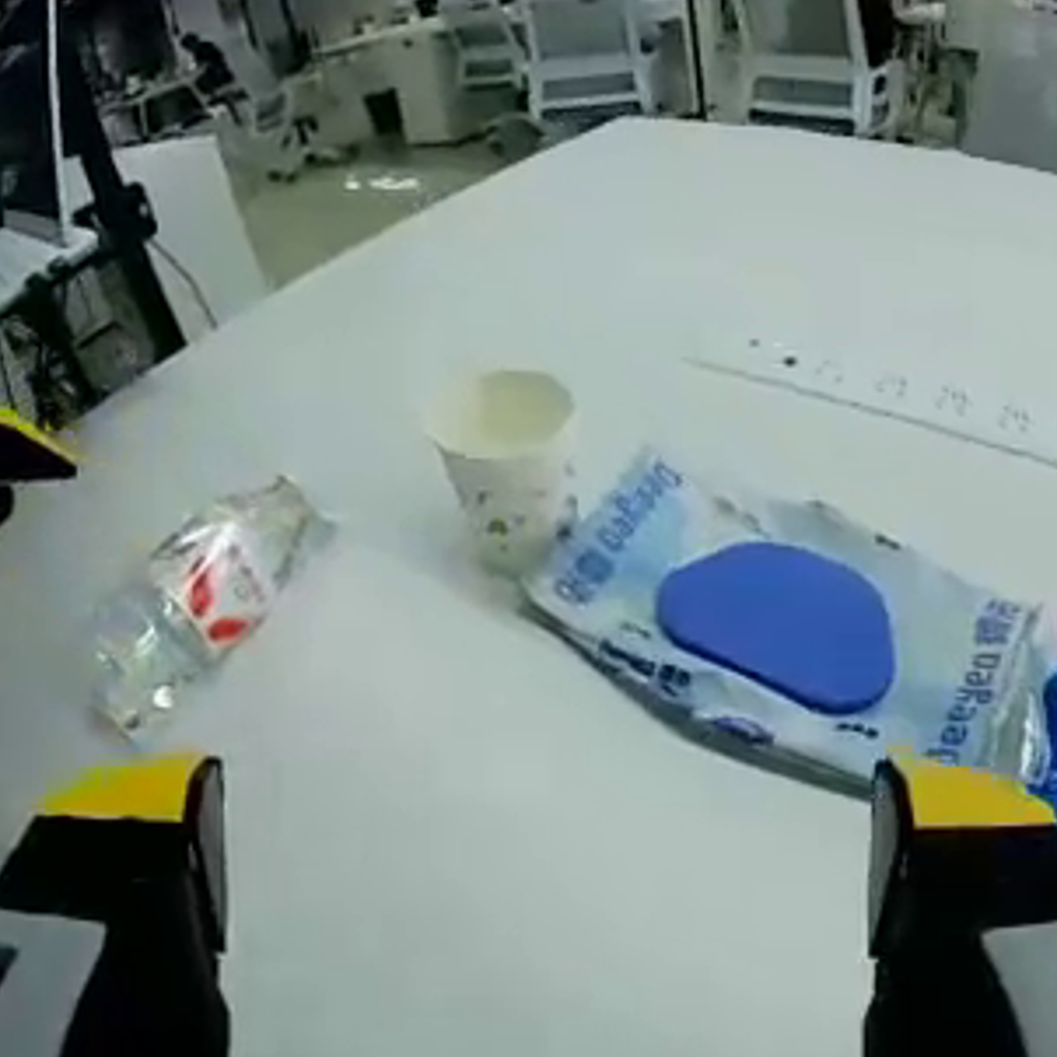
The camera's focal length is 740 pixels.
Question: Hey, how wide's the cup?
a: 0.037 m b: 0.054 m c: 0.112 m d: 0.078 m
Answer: b

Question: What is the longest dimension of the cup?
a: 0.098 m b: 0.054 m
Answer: a

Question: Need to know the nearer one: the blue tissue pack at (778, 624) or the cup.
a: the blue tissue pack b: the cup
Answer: a

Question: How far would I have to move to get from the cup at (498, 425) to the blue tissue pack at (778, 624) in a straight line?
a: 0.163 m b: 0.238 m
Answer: a

